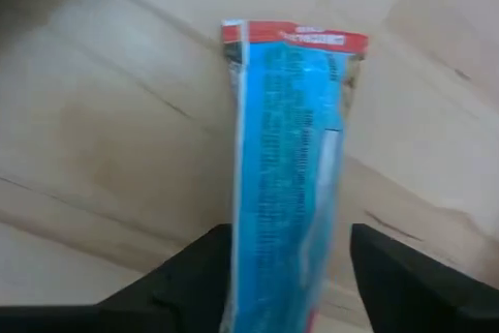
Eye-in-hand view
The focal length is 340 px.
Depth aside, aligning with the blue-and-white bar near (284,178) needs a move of 0.2 in to the left and 1.0 in up.
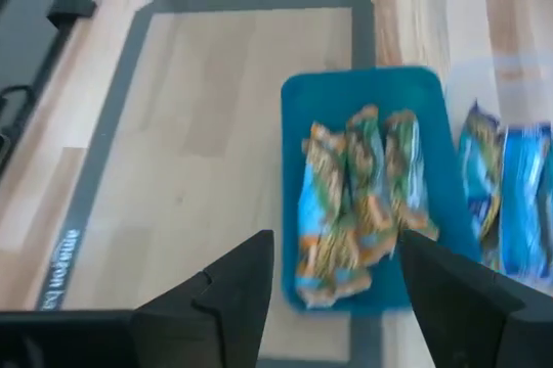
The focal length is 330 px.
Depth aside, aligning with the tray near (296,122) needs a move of 0.7 in to the left and 0.3 in up.
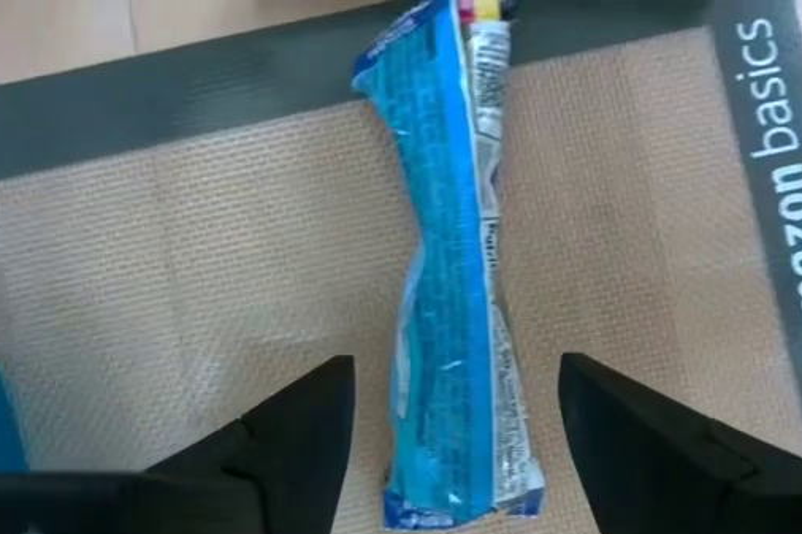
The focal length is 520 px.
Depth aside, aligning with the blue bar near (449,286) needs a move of 0.1 in to the left and 0.7 in up.
